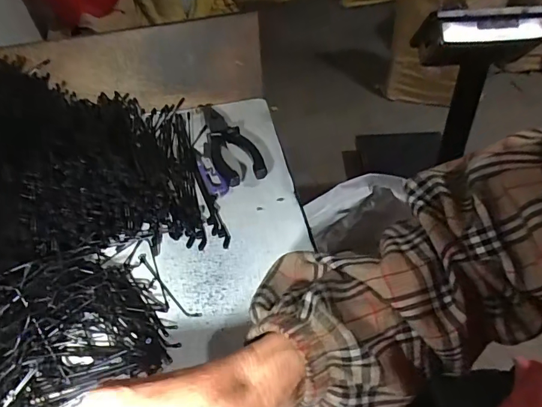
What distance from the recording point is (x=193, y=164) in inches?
19.09

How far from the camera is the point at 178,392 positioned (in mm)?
210

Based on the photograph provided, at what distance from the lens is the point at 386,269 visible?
10.87 inches

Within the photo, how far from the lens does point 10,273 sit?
1.091 feet

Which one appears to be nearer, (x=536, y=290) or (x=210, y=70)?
(x=536, y=290)

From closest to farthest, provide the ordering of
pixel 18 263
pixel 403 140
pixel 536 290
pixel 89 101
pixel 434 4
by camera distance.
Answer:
pixel 536 290 < pixel 18 263 < pixel 89 101 < pixel 403 140 < pixel 434 4

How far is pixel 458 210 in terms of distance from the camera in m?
0.296

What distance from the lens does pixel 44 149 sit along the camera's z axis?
0.410m

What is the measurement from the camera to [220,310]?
0.348 meters

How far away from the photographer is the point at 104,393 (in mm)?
211

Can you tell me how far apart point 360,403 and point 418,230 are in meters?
0.118

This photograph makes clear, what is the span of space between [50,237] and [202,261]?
13.0 centimetres

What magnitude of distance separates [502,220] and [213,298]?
21.4cm

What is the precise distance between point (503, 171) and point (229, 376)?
204 mm

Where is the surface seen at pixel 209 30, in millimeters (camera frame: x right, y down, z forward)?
(-76, -212, 540)

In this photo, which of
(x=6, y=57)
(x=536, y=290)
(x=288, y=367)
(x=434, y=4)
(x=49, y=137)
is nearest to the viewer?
(x=288, y=367)

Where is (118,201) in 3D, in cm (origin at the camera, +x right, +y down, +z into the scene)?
(-13.5, -0.2, 38.2)

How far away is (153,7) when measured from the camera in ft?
6.330

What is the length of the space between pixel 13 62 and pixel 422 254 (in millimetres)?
510

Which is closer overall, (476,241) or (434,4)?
(476,241)

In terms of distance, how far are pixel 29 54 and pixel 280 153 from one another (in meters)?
0.325

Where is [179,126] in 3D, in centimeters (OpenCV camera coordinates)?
(-11.5, -9.7, 54.9)

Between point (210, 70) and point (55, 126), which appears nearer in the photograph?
point (55, 126)
